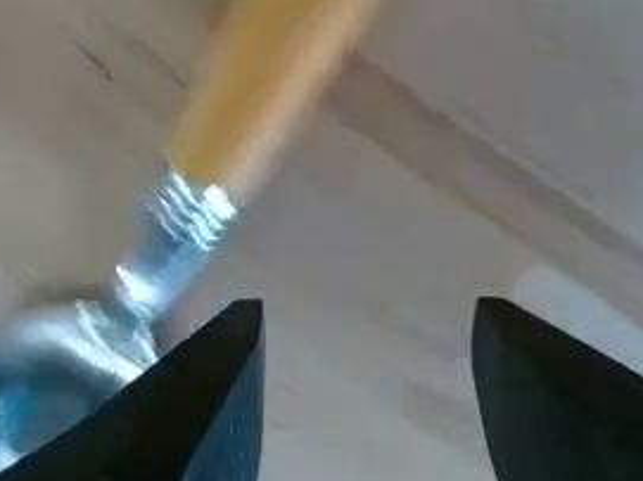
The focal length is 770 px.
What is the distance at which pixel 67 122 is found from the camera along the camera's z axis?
0.126m

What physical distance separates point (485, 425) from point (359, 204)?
0.041 metres

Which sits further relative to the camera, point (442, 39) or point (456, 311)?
point (456, 311)

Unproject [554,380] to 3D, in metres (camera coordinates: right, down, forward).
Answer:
(0.024, 0.015, 0.081)

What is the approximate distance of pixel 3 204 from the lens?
0.443ft

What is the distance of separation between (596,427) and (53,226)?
0.324 feet

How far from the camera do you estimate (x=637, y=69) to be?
0.109m

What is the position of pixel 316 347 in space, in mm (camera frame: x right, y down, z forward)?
(-1, 19, 139)

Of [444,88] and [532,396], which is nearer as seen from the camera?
[532,396]

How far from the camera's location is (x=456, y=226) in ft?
0.408

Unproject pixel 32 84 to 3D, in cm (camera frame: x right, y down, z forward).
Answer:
(-4.8, -2.6, 12.4)

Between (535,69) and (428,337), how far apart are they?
0.049 m

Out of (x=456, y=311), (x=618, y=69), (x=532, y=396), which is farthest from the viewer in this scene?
(x=456, y=311)

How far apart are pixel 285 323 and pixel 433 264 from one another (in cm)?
2.9

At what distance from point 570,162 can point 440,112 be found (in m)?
0.021

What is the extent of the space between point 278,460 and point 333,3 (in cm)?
8.9

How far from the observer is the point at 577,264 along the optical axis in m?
0.124

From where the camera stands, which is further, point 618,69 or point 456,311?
point 456,311

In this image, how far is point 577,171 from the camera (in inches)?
4.63

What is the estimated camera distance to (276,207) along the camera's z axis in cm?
12.8

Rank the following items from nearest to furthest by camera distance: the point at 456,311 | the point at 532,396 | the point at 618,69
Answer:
the point at 532,396 → the point at 618,69 → the point at 456,311

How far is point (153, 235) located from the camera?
133 millimetres

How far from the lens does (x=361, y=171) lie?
12.3 cm
